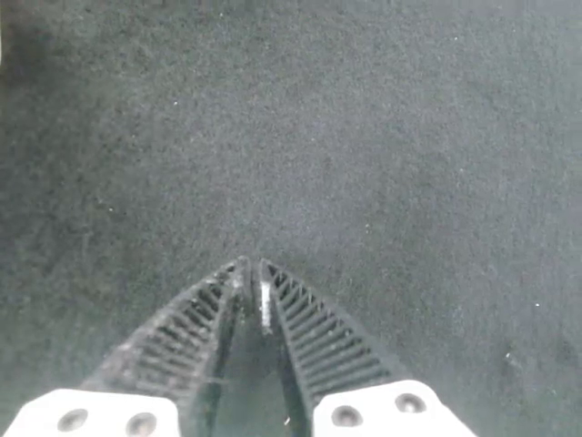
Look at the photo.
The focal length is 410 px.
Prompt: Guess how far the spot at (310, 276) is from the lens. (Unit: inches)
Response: 7 inches.

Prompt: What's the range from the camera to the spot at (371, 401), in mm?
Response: 78 millimeters.

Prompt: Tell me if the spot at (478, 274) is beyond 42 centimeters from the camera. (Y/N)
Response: N.

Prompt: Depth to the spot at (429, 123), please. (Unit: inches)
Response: 8 inches.

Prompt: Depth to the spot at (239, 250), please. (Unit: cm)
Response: 16 centimeters.

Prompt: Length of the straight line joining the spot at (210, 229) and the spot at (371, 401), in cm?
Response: 9 centimeters.

